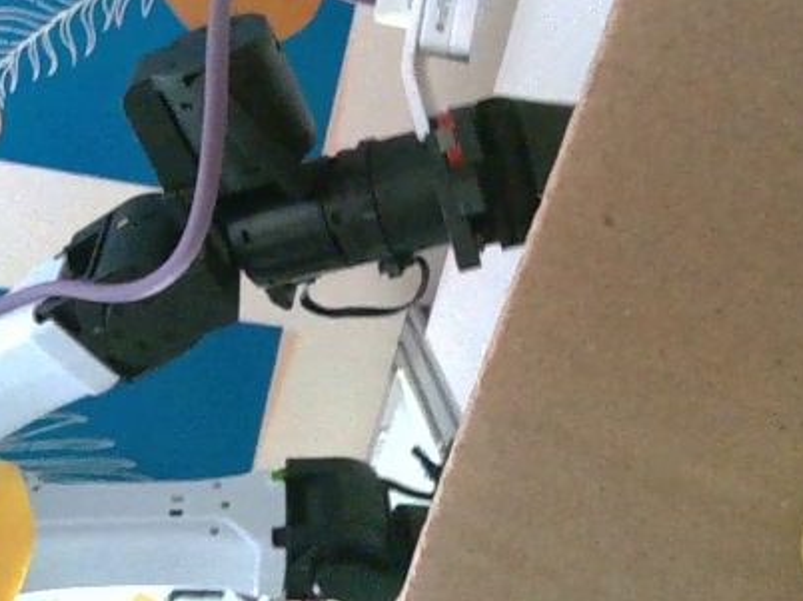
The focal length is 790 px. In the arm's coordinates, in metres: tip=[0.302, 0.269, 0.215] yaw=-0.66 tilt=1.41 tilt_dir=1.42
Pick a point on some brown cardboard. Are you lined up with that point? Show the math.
Brown cardboard: at (788, 262)
Where the gripper would land if lowered vertically: (514, 510)
Error right in the image ≈ 0.034 m
Error up in the image ≈ 0.020 m
Image right, in the arm's axes = (cos(yaw), sin(yaw)) = (cos(-0.66), sin(-0.66)) = (0.790, -0.613)
Image up, in the arm's axes = (-sin(yaw), cos(yaw)) = (0.613, 0.790)
Move = error right × image right + error up × image up = 0.034 × (0.790, -0.613) + 0.020 × (0.613, 0.790) = (0.039, -0.005) m
New position = tip + move = (0.302, 0.269) + (0.039, -0.005) = (0.341, 0.264) m
Distance to move = √(0.039² + (-0.005)²) = 0.039 m
Lined up (within 0.02 m)? 0.039 ≥ 0.02, so no
